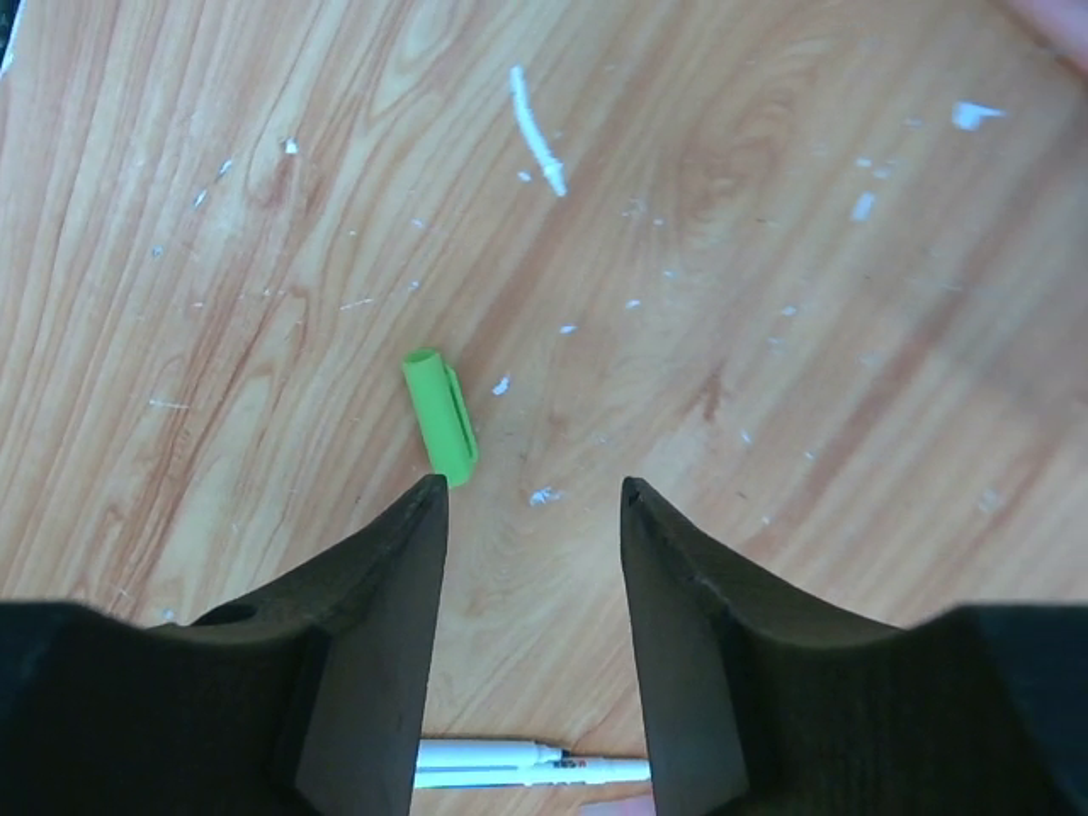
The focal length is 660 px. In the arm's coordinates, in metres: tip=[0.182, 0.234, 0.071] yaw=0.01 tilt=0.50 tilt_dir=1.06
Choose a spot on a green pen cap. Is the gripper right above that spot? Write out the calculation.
Green pen cap: at (432, 381)
Going straight down, the gripper lands at: (467, 392)
Gap right in the picture: about -0.012 m
Gap up in the picture: about 0.008 m
Picture right, in the arm's axes = (cos(yaw), sin(yaw)) = (cos(0.01), sin(0.01)) = (1.000, 0.010)
Picture up, in the arm's axes = (-sin(yaw), cos(yaw)) = (-0.010, 1.000)
Move = gap right * picture right + gap up * picture up = -0.012 * (1.000, 0.010) + 0.008 * (-0.010, 1.000) = (-0.012, 0.008) m
New position = tip + move = (0.182, 0.234) + (-0.012, 0.008) = (0.170, 0.242) m
Length of the move = sqrt((-0.012)^2 + 0.008^2) = 0.014 m
Lined up (within 0.02 m)? 0.014 < 0.02, so yes
